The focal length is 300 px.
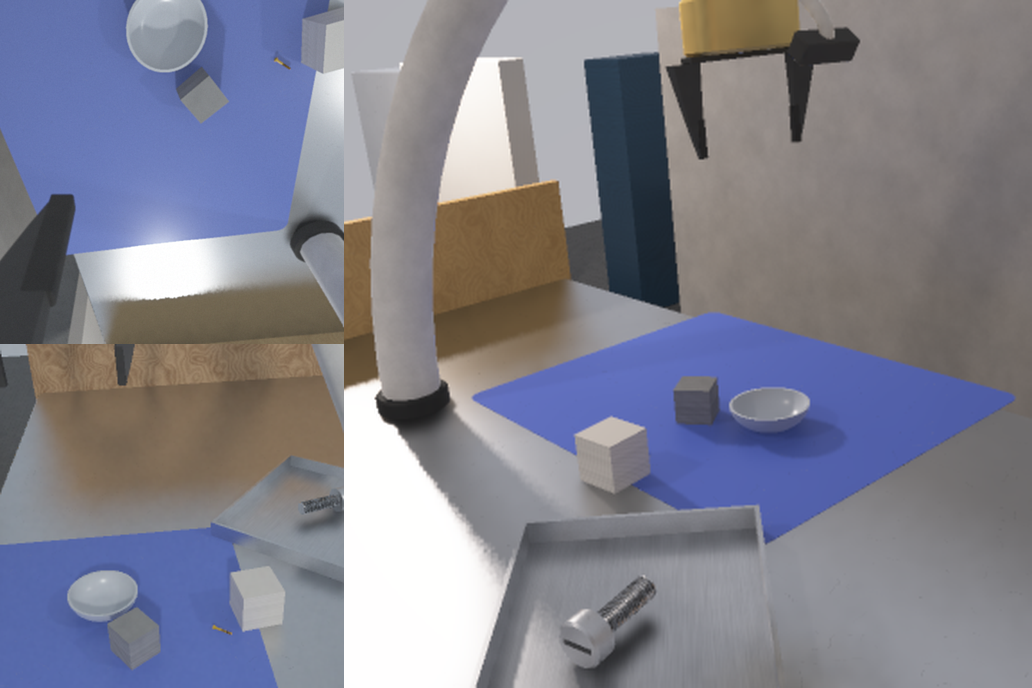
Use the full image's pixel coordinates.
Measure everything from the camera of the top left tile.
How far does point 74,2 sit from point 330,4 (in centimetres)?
29.1

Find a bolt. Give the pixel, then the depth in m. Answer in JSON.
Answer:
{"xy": [281, 63], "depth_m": 0.392}

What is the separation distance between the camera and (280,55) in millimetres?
391

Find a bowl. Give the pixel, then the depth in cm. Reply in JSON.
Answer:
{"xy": [167, 28], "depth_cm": 35.1}

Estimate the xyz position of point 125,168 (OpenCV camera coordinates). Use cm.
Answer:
(-7.2, -0.6, 45.2)

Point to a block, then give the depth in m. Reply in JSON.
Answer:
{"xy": [201, 95], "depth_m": 0.362}

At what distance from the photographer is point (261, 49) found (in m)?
0.38

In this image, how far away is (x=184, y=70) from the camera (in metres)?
0.38

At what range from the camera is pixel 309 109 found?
1.438 ft

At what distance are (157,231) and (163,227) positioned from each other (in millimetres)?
13

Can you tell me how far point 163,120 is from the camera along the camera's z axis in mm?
418

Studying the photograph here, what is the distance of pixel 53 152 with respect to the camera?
0.42m

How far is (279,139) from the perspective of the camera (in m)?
0.46

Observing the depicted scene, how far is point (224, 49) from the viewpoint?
377mm

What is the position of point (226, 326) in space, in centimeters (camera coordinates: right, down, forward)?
(12.6, 36.5, 72.6)
